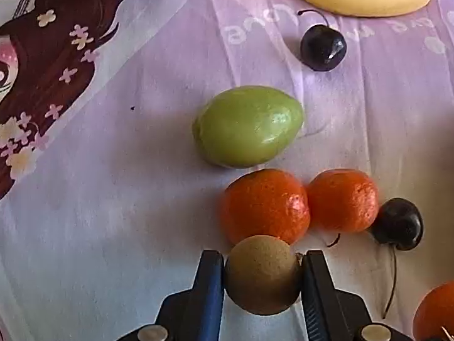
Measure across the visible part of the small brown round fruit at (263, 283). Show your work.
Actual size ≈ 2.6 cm
Edges: (263, 235), (263, 315)
Size in the image = 315 - 235 = 80 px
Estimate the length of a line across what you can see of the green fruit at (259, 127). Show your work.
Actual size ≈ 5.3 cm
Edges: (193, 127), (301, 127)
Size in the image = 301 - 193 = 108 px
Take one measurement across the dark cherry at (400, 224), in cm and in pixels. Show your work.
Actual size ≈ 2.6 cm
Edges: (388, 247), (412, 203)
Size in the image = sqrt((412 - 388)^2 + (247 - 203)^2) = 50 px
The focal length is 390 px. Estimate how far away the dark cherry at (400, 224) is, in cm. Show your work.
Distance from the camera = focal length * actual size / size in the image = 390 * 2.6 / 50 = 20.3 cm
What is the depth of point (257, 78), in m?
0.22
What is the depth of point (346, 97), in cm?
22.8
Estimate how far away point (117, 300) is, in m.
0.16
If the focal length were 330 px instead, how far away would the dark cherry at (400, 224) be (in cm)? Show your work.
Distance from the camera = focal length * actual size / size in the image = 330 * 2.6 / 50 = 17.2 cm
